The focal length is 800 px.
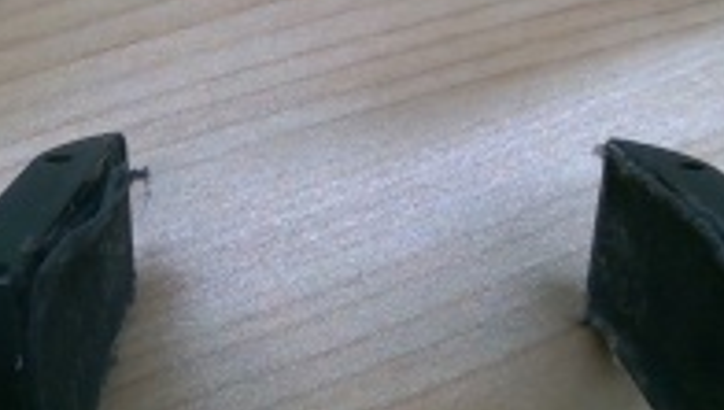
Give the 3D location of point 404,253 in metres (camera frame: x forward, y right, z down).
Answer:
(0.111, 0.005, 0.006)

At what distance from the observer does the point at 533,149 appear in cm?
12.0

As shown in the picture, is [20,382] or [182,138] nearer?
[20,382]

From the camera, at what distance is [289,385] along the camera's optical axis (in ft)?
0.333

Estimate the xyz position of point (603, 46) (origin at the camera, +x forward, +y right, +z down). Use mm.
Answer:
(130, 38, -26)

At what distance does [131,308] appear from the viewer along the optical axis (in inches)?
4.07

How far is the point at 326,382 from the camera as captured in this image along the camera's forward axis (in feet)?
0.336

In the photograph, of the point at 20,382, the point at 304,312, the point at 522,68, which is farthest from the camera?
the point at 522,68

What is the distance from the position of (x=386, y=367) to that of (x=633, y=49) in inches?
2.61

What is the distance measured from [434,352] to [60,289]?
52 millimetres

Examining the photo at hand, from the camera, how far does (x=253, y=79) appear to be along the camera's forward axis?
0.398ft

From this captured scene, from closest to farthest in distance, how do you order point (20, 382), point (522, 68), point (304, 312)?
point (20, 382) < point (304, 312) < point (522, 68)

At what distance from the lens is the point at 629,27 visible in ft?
0.435

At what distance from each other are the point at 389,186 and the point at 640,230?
4.0 centimetres

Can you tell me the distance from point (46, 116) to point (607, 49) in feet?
0.289

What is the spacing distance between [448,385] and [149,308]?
4.0 cm

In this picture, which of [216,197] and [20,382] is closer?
[20,382]

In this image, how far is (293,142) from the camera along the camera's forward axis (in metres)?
0.117

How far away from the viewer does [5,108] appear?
0.377 ft

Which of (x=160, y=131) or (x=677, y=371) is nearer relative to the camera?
(x=677, y=371)

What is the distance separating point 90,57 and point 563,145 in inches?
2.88

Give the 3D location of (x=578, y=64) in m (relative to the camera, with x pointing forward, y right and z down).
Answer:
(0.128, 0.034, -0.022)

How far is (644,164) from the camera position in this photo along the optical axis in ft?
0.278
